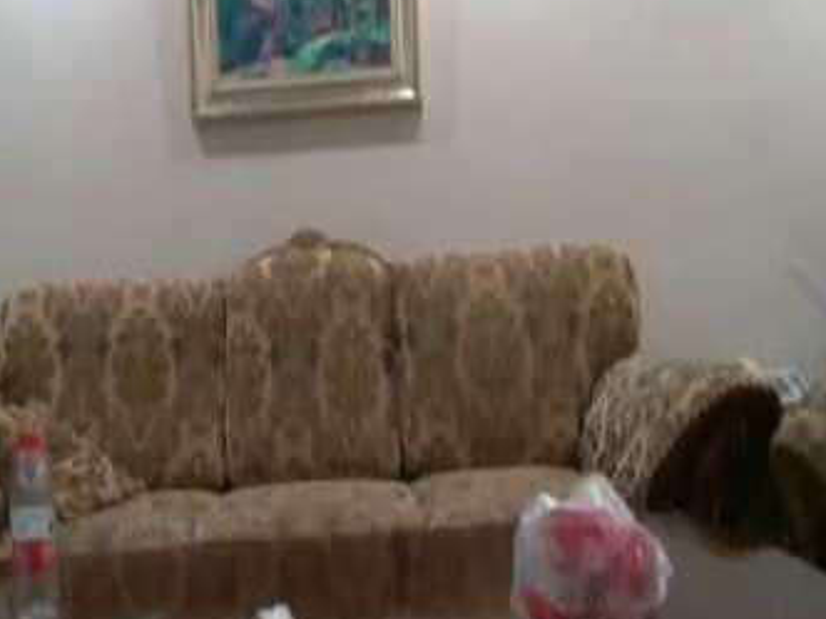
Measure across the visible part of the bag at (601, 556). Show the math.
Actual size: about 15.8 cm
Opposite edges: (514, 567), (659, 549)
Size in the image = sqrt((659 - 514)^2 + (567 - 549)^2) = 146 px
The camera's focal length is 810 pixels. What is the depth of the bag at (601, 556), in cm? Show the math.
Distance from the camera = focal length * actual size / size in the image = 810 * 15.8 / 146 = 87.7 cm
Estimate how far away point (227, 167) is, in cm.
275.5
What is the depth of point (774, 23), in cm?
264.9
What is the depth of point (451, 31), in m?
2.702
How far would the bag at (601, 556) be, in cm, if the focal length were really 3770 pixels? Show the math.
Distance from the camera = focal length * actual size / size in the image = 3770 * 15.8 / 146 = 408.0 cm
